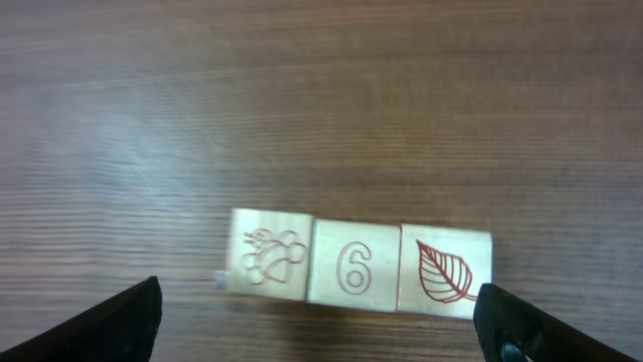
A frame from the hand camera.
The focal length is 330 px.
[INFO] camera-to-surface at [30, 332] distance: 5.9 inches
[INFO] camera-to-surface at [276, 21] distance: 6.4 inches
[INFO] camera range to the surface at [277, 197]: 5.9 inches
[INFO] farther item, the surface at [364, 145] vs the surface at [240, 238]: the surface at [364, 145]
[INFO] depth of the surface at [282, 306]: 5.6 inches
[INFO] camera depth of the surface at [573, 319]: 5.1 inches
